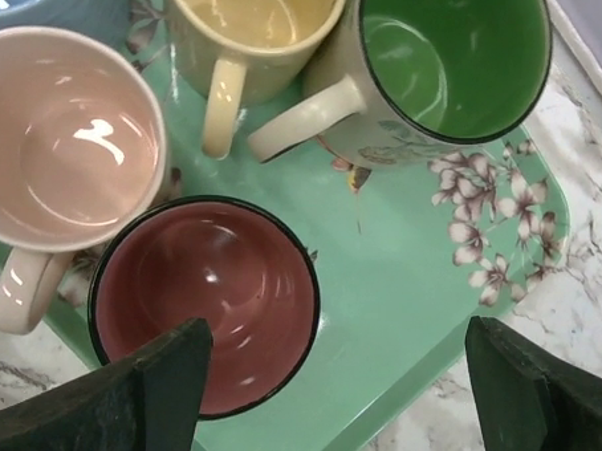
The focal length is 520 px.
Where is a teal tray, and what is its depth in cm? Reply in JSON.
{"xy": [417, 250], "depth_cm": 35.6}
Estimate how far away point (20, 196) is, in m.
0.25
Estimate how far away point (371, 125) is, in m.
0.25
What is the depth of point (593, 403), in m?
0.08
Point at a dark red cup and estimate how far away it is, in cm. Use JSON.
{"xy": [214, 259], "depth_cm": 30.2}
